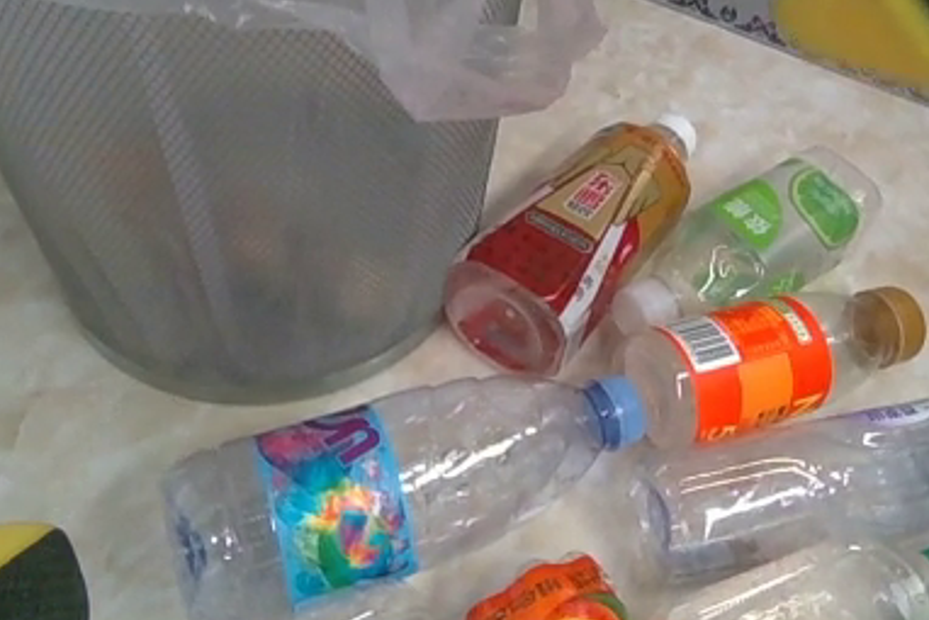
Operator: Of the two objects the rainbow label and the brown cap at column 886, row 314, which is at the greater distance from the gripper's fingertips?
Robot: the brown cap
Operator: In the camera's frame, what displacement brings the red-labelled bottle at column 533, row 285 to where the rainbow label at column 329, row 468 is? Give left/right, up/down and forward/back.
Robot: 0.074 metres left / 0.062 metres down / 0.080 metres back
